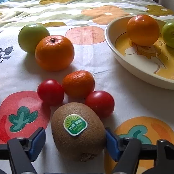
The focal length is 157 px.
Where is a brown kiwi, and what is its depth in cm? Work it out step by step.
Position in the image: (78, 130)
Edge pixels: (54, 141), (101, 122)
Size in the image = sqrt((101 - 54)^2 + (141 - 122)^2) = 51 px
Physical size: about 4.2 cm
Depth = focal length * physical size / size in the image = 157 * 4.2 / 51 = 12.9 cm
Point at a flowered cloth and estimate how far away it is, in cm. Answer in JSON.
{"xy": [144, 101], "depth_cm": 19.1}
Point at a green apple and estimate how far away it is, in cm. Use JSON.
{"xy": [33, 37], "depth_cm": 23.7}
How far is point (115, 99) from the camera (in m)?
0.20
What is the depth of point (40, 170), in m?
0.14
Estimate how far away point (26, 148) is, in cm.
9.2
